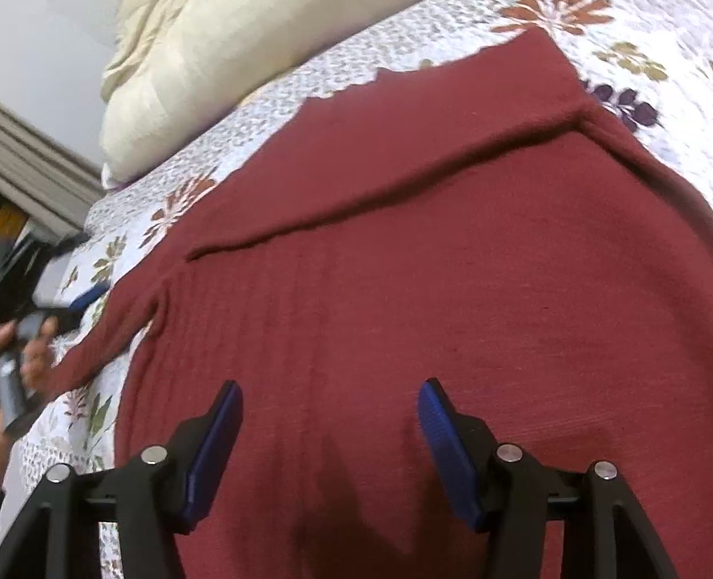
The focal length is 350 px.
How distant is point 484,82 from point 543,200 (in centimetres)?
15.7

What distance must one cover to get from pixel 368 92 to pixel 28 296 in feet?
1.392

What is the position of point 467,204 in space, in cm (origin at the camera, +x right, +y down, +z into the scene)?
(6.8, -5.1, 20.2)

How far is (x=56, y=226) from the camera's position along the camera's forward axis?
964 millimetres

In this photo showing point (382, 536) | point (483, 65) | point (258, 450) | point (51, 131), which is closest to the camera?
point (382, 536)

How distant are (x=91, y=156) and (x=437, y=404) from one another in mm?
1673

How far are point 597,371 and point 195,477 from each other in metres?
0.151

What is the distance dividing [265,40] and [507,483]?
2.241ft

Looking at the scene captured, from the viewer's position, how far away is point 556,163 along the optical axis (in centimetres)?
17.4

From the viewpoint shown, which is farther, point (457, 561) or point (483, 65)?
point (483, 65)

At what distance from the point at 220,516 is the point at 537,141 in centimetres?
31.9

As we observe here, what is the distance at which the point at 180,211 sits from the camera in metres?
0.492

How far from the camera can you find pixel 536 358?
0.461 ft

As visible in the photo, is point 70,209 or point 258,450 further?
point 70,209

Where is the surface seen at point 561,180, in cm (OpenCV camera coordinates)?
(11.7, -6.1, 16.8)

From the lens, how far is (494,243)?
0.179 metres

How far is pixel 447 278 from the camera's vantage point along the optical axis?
18.7 cm

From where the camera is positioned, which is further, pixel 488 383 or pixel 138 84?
pixel 138 84

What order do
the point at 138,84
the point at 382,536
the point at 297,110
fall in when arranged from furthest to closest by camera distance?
the point at 138,84, the point at 297,110, the point at 382,536

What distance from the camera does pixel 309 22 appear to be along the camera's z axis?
0.479 meters

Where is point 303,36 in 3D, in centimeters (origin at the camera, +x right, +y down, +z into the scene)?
(-8.5, -45.4, 50.5)

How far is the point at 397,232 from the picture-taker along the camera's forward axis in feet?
0.739

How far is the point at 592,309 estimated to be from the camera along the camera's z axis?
0.436 ft
